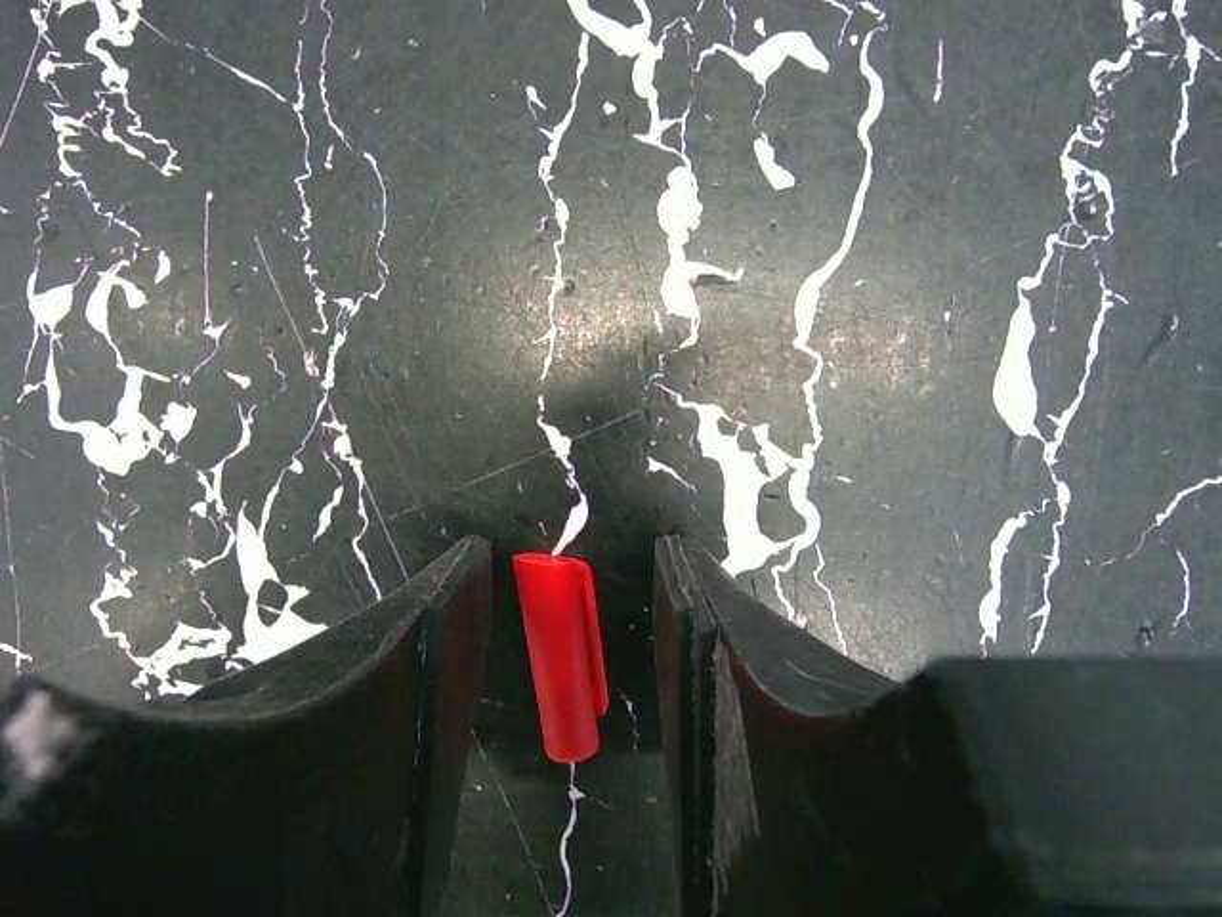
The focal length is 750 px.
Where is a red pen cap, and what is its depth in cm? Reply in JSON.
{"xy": [554, 583], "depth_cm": 14.4}
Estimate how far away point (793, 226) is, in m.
0.146
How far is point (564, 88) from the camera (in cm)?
14.4
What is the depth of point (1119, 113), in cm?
14.3
